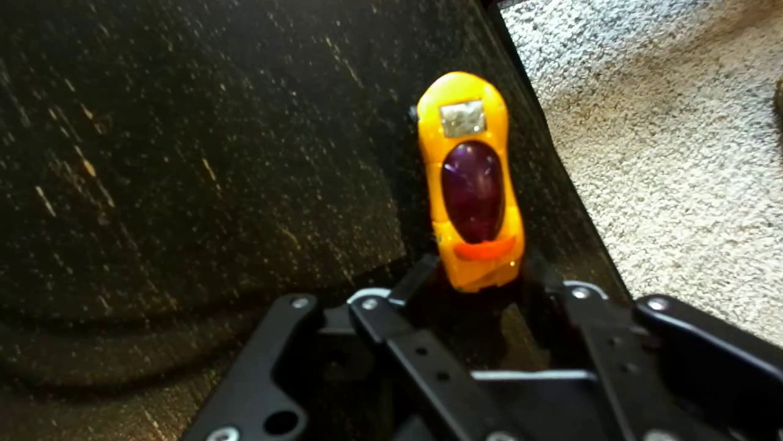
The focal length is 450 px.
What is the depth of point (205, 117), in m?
0.16
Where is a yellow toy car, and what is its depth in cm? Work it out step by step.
Location: (471, 184)
Opposite edges: (455, 72), (484, 286)
Span in pixels = sqrt((484 - 455)^2 + (286 - 72)^2) = 216 px
Real span: about 7.1 cm
Depth = focal length * real span / span in pixels = 450 * 7.1 / 216 = 14.8 cm
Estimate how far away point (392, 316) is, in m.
0.12
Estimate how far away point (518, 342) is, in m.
0.18
